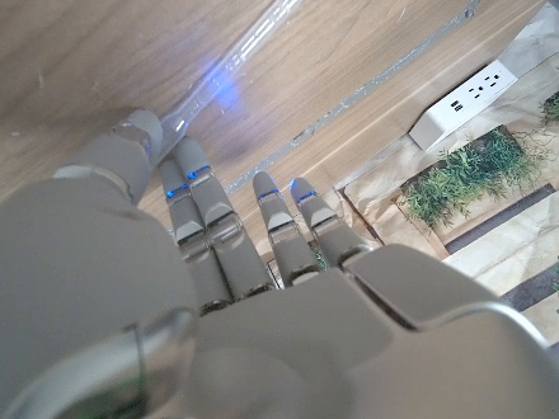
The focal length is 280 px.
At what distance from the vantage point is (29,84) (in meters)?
0.088

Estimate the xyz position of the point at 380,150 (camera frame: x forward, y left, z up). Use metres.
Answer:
(0.528, -0.176, 0.095)

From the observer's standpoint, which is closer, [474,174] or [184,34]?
[184,34]

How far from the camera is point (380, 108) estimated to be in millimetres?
338

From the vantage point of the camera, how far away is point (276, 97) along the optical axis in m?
0.186

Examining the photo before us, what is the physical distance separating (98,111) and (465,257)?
0.514m

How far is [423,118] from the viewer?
1.604 feet

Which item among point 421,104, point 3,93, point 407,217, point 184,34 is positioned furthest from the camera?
point 407,217

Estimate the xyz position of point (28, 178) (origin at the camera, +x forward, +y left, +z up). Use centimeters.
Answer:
(11.3, 10.8, 1.2)

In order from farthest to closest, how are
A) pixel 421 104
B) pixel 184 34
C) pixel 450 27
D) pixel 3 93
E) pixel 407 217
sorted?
pixel 407 217 > pixel 421 104 > pixel 450 27 > pixel 184 34 > pixel 3 93

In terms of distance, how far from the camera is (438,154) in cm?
52.1

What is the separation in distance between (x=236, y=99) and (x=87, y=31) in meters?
0.083

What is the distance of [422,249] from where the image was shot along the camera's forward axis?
46.7 cm

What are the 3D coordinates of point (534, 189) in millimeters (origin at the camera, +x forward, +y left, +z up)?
(501, -405, 28)

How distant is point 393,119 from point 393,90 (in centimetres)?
10.6

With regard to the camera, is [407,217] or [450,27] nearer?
[450,27]

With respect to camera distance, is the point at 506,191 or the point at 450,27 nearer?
the point at 450,27

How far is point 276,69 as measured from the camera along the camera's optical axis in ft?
0.539

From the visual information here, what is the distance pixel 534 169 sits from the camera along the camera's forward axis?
1.673 feet

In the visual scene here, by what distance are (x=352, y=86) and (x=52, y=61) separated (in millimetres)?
214

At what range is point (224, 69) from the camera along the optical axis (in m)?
0.138

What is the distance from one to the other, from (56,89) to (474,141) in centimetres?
59.7

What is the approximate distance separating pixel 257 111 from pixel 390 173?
39.4cm
